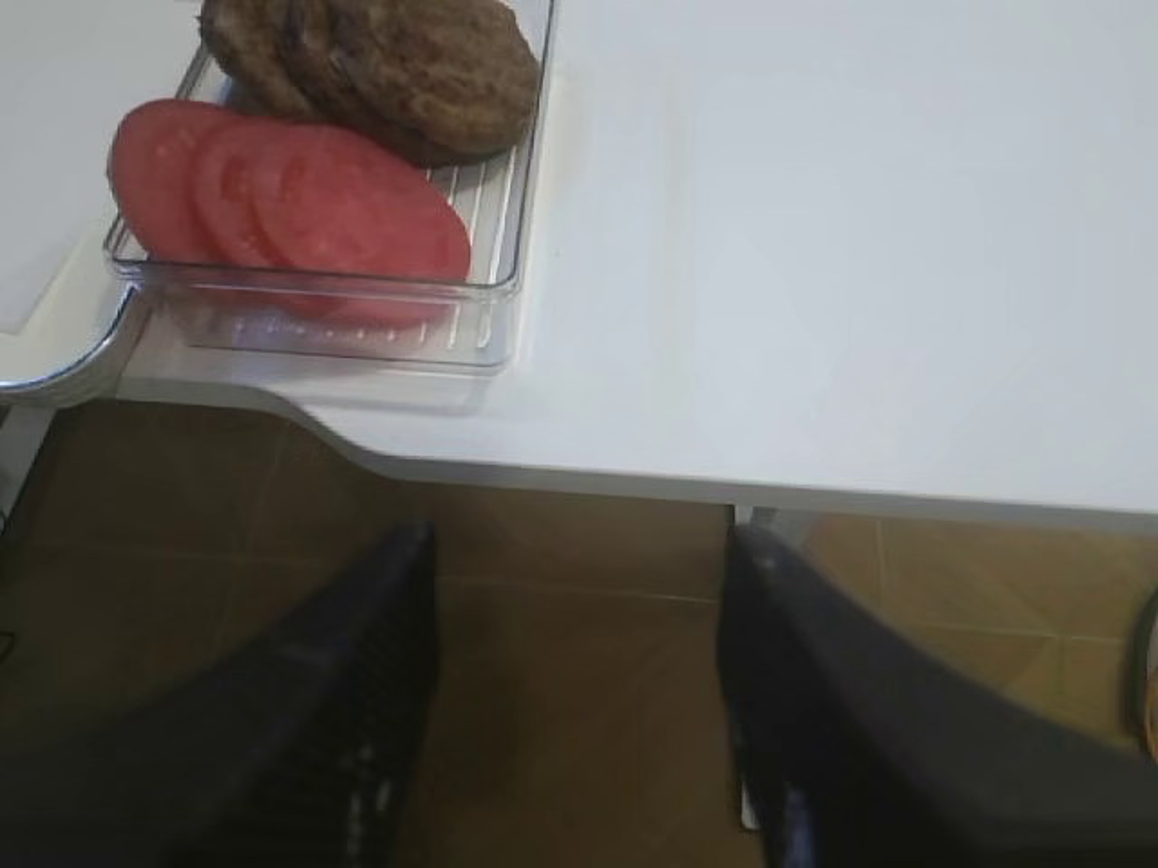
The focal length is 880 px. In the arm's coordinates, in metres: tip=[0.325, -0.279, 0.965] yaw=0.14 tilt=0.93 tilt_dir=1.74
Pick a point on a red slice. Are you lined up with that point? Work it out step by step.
Red slice: at (158, 136)
Going straight down, the gripper lands at: (598, 777)
Gap right in the image ~ -0.144 m
Gap up in the image ~ 0.189 m
Image right, in the arm's axes = (cos(yaw), sin(yaw)) = (cos(0.14), sin(0.14)) = (0.990, 0.140)
Image up, in the arm's axes = (-sin(yaw), cos(yaw)) = (-0.140, 0.990)
Move = gap right * image right + gap up * image up = -0.144 * (0.990, 0.140) + 0.189 * (-0.140, 0.990) = (-0.169, 0.167) m
Target = tip + move = (0.325, -0.279) + (-0.169, 0.167) = (0.156, -0.112) m
Length of the move = sqrt((-0.169)**2 + 0.167**2) = 0.238 m
Lined up (within 0.02 m)? 0.238 >= 0.02, so no
